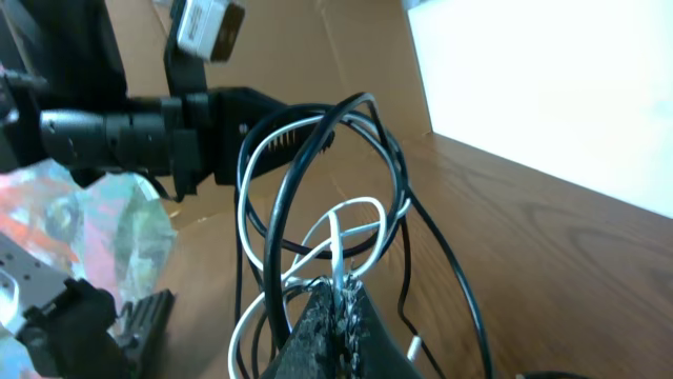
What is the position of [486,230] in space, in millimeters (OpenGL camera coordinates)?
(241, -67, -536)

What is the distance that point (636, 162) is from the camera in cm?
45.6

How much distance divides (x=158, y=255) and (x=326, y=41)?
76.9cm

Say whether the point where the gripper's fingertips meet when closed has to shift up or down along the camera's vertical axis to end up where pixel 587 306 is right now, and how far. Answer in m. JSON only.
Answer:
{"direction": "down", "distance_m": 0.095}

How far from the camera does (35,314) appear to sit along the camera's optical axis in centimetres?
37.0

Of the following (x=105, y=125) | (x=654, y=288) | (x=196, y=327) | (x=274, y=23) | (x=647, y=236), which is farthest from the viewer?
(x=274, y=23)

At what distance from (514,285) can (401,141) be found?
658mm

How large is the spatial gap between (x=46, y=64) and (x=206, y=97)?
106 millimetres

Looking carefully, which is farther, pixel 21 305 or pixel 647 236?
pixel 647 236

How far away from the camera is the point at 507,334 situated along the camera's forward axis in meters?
0.367

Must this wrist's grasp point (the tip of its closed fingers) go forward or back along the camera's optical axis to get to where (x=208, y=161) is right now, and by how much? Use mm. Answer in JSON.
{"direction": "forward", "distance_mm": 139}

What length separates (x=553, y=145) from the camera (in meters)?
0.589

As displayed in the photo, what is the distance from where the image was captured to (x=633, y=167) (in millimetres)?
464

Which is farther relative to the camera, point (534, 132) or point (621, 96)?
point (534, 132)

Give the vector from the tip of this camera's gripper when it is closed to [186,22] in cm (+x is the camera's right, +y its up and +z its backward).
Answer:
(-8.9, 13.5, -11.2)

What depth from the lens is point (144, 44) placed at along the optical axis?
81.9 centimetres

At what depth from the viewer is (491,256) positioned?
18.94 inches

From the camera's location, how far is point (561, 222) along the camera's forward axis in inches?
19.52

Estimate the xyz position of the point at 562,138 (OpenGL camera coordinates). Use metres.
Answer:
(0.383, 0.082, -0.566)

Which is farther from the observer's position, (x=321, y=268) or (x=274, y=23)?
(x=274, y=23)

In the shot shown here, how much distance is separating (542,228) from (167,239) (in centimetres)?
93.0

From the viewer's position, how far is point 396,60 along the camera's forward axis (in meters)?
0.946

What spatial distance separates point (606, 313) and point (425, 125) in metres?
0.739

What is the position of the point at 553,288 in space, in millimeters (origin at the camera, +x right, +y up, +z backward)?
(261, -120, -400)

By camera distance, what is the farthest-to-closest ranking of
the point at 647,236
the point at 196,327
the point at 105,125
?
the point at 196,327
the point at 647,236
the point at 105,125

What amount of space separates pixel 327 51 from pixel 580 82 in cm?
59.4

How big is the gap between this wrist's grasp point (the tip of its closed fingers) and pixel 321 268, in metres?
0.504
